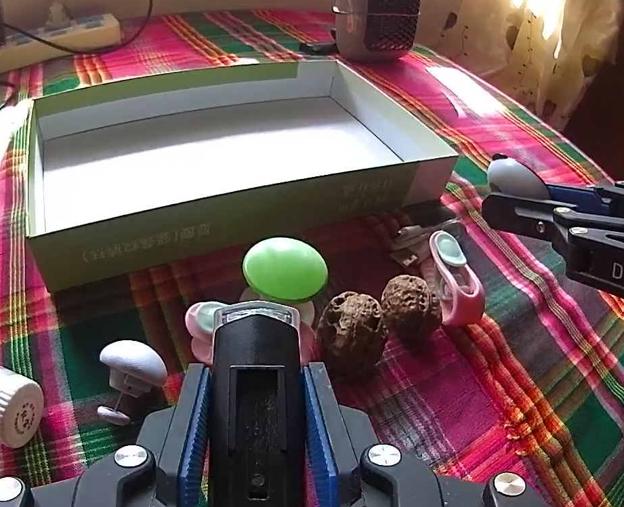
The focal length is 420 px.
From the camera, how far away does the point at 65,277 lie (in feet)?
0.528

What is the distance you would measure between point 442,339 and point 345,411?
11.1cm

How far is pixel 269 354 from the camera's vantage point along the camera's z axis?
111mm

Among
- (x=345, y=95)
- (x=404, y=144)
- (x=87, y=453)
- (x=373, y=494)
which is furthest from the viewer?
(x=345, y=95)

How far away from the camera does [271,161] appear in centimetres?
26.3

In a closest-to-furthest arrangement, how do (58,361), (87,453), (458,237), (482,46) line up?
1. (87,453)
2. (58,361)
3. (458,237)
4. (482,46)

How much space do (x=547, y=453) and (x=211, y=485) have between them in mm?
154

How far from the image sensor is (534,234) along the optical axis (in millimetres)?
176

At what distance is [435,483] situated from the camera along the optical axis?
0.227 feet

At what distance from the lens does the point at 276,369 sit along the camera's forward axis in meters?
0.108

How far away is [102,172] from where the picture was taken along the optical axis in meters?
0.227

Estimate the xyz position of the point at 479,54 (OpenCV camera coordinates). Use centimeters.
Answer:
(36.3, -41.4, 75.9)

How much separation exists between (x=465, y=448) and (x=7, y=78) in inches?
19.39

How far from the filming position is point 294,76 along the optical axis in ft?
1.034

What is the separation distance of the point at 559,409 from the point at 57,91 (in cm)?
43.4

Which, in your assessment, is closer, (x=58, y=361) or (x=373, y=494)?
(x=373, y=494)

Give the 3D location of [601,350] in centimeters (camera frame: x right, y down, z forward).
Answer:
(18.0, 5.6, 20.6)

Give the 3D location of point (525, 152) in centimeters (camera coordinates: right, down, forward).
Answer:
(21.2, -9.9, 36.4)

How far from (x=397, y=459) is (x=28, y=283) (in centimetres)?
18.0

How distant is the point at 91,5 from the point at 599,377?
2.186 ft

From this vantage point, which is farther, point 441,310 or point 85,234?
point 441,310

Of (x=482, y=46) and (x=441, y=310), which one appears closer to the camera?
(x=441, y=310)

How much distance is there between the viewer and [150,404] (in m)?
0.142
